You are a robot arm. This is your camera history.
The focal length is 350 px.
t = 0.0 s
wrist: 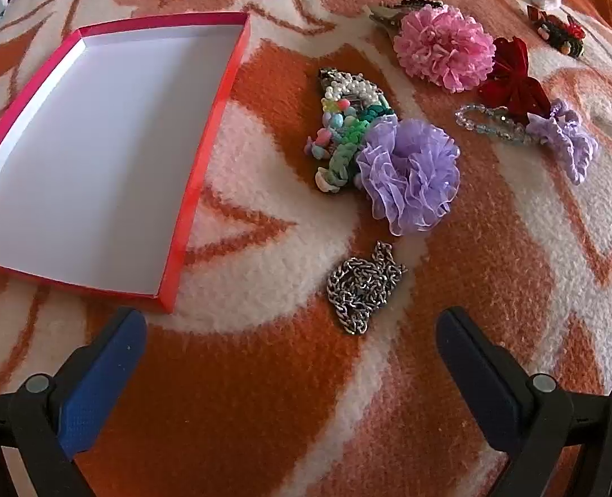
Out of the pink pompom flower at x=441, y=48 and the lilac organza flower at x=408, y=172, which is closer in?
Weighing the pink pompom flower at x=441, y=48 against the lilac organza flower at x=408, y=172 for camera distance, the nearer is the lilac organza flower.
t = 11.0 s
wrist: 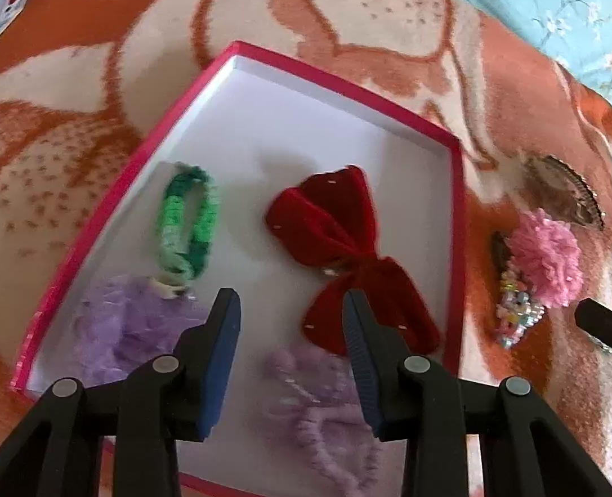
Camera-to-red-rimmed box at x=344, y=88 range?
In this image, the depth of the red-rimmed box at x=344, y=88 is roughly 25.9cm.
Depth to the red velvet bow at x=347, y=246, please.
The red velvet bow at x=347, y=246 has a depth from the camera of 19.8cm.
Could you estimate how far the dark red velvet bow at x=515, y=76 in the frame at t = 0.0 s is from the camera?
From where the picture was taken, the dark red velvet bow at x=515, y=76 in the frame at t = 0.0 s is about 25.5cm away.
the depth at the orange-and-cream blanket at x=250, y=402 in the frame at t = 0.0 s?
The distance between the camera and the orange-and-cream blanket at x=250, y=402 in the frame at t = 0.0 s comes out to 16.0cm.
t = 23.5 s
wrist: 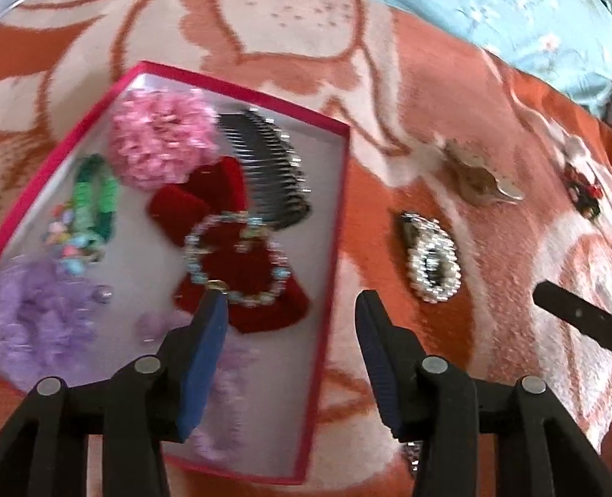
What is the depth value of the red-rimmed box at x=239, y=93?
Looking through the camera, the red-rimmed box at x=239, y=93 is about 28.5cm away.
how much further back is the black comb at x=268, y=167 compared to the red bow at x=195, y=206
Taking the red bow at x=195, y=206 as the reference, the black comb at x=268, y=167 is farther away by 3.4cm.
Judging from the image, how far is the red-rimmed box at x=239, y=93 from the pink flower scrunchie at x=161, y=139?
The real-world distance between the red-rimmed box at x=239, y=93 and the pink flower scrunchie at x=161, y=139 is approximately 10.0cm.
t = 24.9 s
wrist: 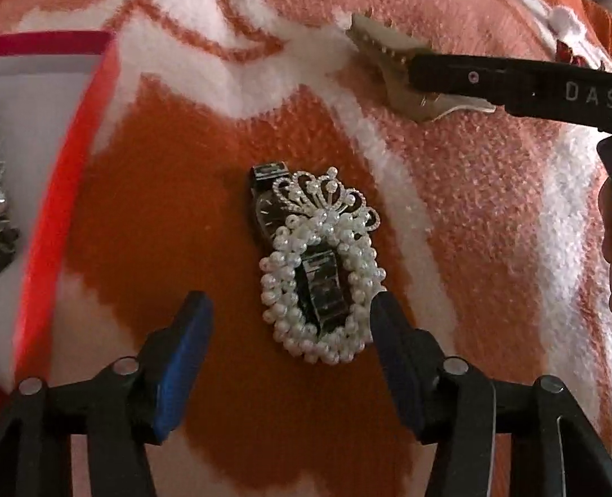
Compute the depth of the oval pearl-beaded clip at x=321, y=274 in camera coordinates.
The distance between the camera and the oval pearl-beaded clip at x=321, y=274 comes out to 13.9cm.
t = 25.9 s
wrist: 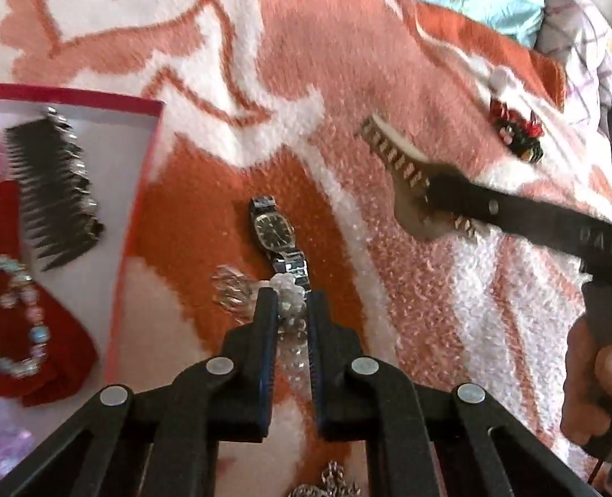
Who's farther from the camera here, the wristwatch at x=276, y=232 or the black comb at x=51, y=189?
In this photo, of the wristwatch at x=276, y=232 and the black comb at x=51, y=189, the more distant one is the wristwatch.
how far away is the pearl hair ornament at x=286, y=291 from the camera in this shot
From where the picture was taken, the pearl hair ornament at x=286, y=291 is about 12.8cm away.
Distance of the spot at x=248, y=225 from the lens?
The spot at x=248, y=225 appears at a camera distance of 23.2cm.
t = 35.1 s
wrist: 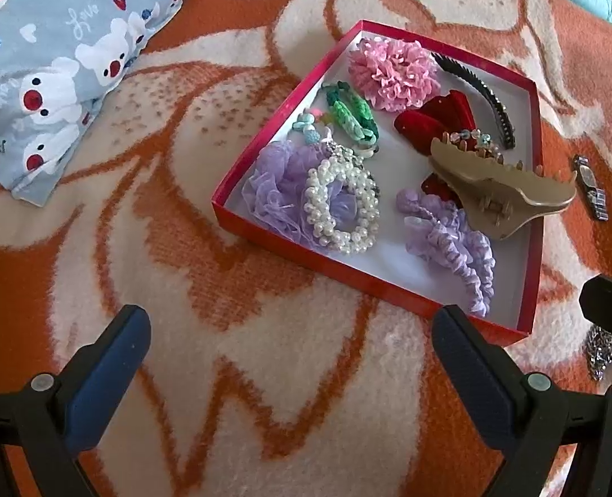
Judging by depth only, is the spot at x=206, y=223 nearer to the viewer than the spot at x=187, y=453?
no
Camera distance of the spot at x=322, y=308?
From the viewpoint of this photo, the spot at x=322, y=308 is 20.1cm away.
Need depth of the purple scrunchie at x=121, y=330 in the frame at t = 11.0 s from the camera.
The camera is separated from the purple scrunchie at x=121, y=330 in the frame at t = 11.0 s by 13.1cm.
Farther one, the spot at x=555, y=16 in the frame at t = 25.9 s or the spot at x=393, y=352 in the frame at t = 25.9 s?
Of the spot at x=555, y=16 in the frame at t = 25.9 s and the spot at x=393, y=352 in the frame at t = 25.9 s, the one with the larger depth is the spot at x=555, y=16 in the frame at t = 25.9 s.
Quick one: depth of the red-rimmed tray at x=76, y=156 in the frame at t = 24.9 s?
From the lens, the red-rimmed tray at x=76, y=156 in the frame at t = 24.9 s is about 10.8cm away.
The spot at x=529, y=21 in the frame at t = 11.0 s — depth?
The spot at x=529, y=21 in the frame at t = 11.0 s sits 38.9cm from the camera.
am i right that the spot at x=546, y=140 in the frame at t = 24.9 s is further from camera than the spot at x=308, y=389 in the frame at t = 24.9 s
yes
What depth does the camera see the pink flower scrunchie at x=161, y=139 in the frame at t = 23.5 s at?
The distance from the camera to the pink flower scrunchie at x=161, y=139 in the frame at t = 23.5 s is 21.9cm.
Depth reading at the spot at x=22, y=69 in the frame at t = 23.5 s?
The estimated depth of the spot at x=22, y=69 in the frame at t = 23.5 s from the camera is 23.4cm.
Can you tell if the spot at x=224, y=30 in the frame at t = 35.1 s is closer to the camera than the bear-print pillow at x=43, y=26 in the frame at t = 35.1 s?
no
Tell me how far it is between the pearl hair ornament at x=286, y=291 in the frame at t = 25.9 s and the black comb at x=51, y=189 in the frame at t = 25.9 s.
In the real scene, the pearl hair ornament at x=286, y=291 in the frame at t = 25.9 s and the black comb at x=51, y=189 in the frame at t = 25.9 s are separated by 14.9cm, point to point.
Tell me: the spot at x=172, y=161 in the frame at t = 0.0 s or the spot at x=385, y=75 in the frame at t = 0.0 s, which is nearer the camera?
Of the spot at x=172, y=161 in the frame at t = 0.0 s and the spot at x=385, y=75 in the frame at t = 0.0 s, nearest the camera position is the spot at x=172, y=161 in the frame at t = 0.0 s.
